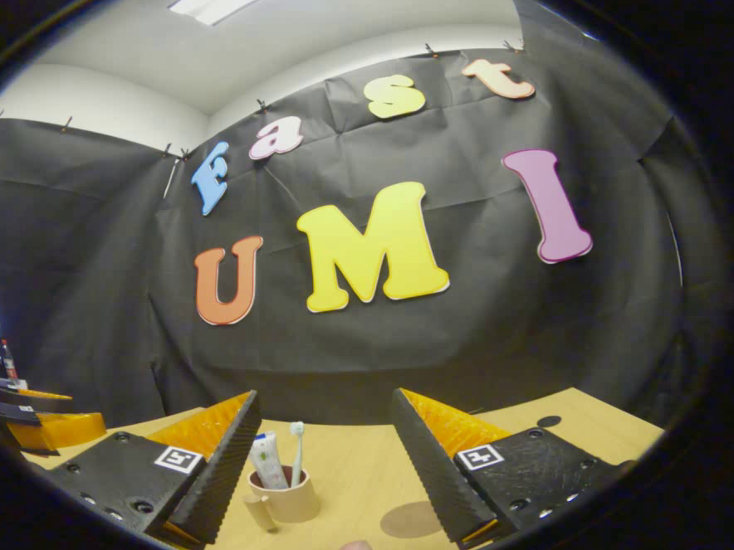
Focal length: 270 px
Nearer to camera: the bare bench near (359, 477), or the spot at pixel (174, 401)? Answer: the bare bench near (359, 477)
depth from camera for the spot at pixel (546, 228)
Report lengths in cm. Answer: 49 centimeters
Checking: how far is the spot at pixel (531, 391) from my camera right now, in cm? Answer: 48 centimeters
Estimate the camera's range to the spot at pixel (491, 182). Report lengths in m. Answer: 0.56 meters
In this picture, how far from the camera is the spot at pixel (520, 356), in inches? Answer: 20 inches
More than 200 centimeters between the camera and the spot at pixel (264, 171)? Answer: no
